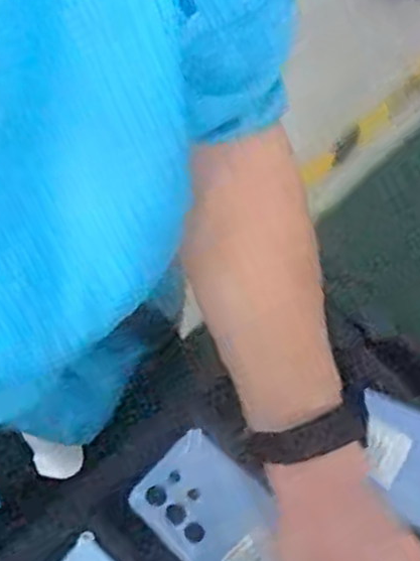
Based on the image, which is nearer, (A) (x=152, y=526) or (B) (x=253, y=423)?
(B) (x=253, y=423)

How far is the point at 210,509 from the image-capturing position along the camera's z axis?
58.4 cm

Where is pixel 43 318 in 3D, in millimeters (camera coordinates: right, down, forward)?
(-68, 16, 325)

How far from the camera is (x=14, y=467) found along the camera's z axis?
0.51 metres

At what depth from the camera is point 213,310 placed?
1.486 feet

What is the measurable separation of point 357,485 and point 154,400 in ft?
0.64

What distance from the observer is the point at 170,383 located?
0.61 metres

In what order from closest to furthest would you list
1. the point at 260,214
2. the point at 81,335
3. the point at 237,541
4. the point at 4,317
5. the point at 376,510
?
the point at 4,317 < the point at 81,335 < the point at 260,214 < the point at 376,510 < the point at 237,541

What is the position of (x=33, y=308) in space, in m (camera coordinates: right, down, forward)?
(-0.070, 0.012, 0.318)

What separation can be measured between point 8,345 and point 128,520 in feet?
1.01

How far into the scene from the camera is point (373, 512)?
463 millimetres

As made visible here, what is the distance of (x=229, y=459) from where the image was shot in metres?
0.59

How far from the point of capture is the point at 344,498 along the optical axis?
470mm

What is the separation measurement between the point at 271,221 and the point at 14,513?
317 millimetres

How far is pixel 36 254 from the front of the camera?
0.31 m

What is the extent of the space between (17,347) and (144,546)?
1.009ft

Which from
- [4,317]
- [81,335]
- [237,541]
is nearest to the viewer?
[4,317]

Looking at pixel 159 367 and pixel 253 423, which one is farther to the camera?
pixel 159 367

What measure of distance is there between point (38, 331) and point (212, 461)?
0.30 m

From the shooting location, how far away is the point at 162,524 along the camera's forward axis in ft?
1.91

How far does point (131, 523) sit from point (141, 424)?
7.5cm

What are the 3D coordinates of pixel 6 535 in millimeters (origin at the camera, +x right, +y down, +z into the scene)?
(-150, 188, 574)

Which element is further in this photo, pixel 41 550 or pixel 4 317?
pixel 41 550
